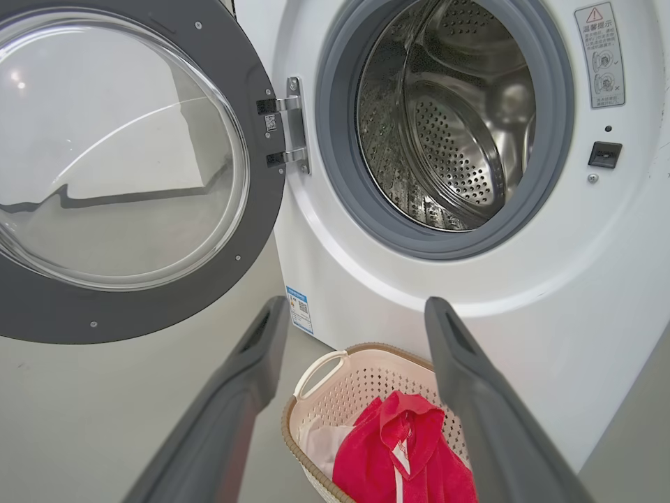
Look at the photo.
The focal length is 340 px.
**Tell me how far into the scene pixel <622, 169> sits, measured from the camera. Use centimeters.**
30.6

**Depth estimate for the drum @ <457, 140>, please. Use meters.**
0.778

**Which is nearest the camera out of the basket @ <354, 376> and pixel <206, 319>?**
basket @ <354, 376>

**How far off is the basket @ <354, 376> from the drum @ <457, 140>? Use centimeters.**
56.0

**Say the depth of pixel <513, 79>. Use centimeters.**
65.9

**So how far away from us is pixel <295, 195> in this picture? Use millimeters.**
619

